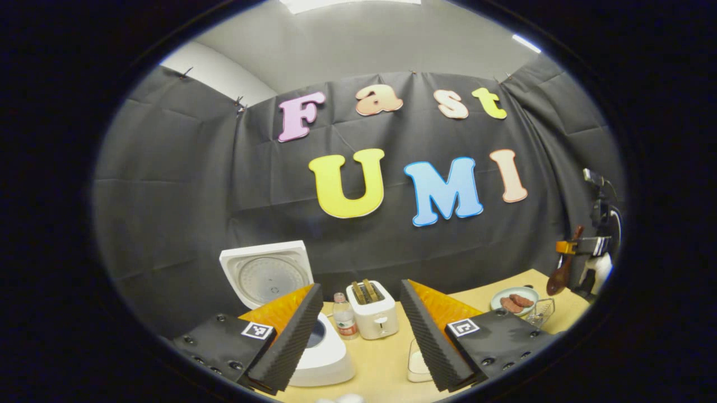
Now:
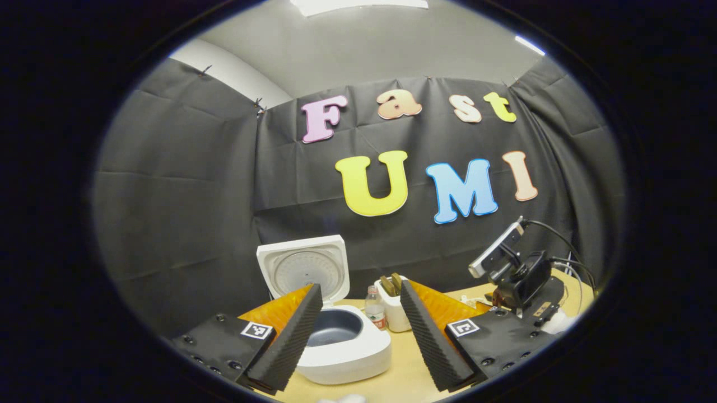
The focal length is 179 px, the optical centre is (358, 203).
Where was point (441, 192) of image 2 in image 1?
[420, 192]
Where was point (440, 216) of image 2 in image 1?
[418, 219]
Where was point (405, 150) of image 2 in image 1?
[382, 148]
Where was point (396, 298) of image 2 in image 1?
[365, 305]
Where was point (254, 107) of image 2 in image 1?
[234, 105]
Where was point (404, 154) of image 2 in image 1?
[381, 152]
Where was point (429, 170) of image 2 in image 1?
[408, 169]
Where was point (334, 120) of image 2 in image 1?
[310, 117]
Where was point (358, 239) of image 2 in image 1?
[333, 242]
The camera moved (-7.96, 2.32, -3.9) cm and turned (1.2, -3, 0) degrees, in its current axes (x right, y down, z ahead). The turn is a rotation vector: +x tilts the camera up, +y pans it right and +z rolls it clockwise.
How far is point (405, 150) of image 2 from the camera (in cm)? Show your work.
In image 1: (382, 148)
Lens distortion: too large to triangulate
Depth ≈ 84.8 cm
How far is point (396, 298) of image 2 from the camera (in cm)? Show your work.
In image 1: (365, 305)
Lens distortion: too large to triangulate
Depth ≈ 50.5 cm
